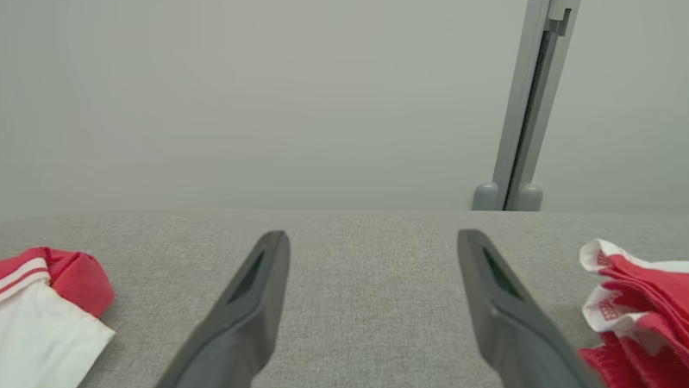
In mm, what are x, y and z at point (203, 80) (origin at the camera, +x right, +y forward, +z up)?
(-198, 628, 160)

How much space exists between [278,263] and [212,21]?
57.3 cm

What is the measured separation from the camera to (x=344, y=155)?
673mm

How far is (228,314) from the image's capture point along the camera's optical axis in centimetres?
7.9

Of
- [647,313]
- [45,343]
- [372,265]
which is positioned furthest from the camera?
[372,265]

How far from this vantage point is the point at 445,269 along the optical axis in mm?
279

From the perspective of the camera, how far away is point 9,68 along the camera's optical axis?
0.63 meters

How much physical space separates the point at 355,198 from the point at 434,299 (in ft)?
1.52

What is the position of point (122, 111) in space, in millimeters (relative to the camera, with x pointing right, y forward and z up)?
(-323, 656, 120)

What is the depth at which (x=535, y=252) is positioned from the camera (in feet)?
0.98

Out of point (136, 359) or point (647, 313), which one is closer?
point (647, 313)

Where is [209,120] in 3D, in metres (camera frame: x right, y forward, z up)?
(-0.197, 0.656, 0.109)

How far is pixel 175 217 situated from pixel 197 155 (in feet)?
1.12

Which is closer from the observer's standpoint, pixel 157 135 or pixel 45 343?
pixel 45 343

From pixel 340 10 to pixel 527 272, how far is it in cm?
44.0

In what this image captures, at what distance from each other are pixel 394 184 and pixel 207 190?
0.30 meters

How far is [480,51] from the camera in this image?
0.59 metres

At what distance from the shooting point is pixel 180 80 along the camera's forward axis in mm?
630

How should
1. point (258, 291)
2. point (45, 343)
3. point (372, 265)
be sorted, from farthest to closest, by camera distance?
point (372, 265) → point (45, 343) → point (258, 291)

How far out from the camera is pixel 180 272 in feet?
0.94

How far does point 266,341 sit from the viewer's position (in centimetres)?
8.4

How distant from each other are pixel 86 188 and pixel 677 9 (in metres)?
0.92
